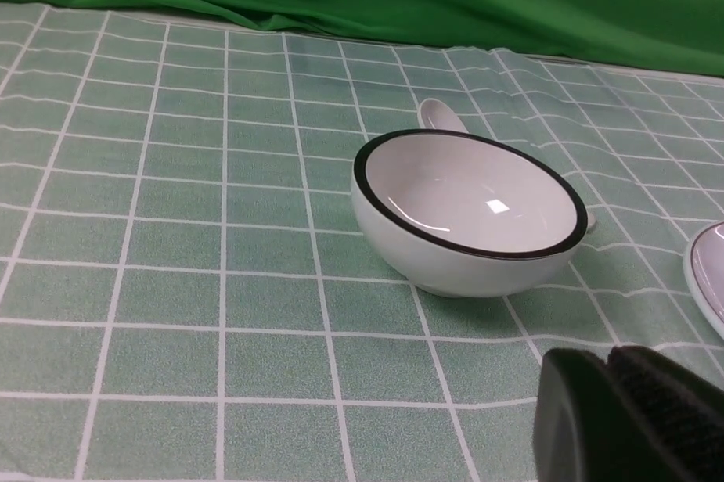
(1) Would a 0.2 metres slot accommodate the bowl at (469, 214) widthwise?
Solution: yep
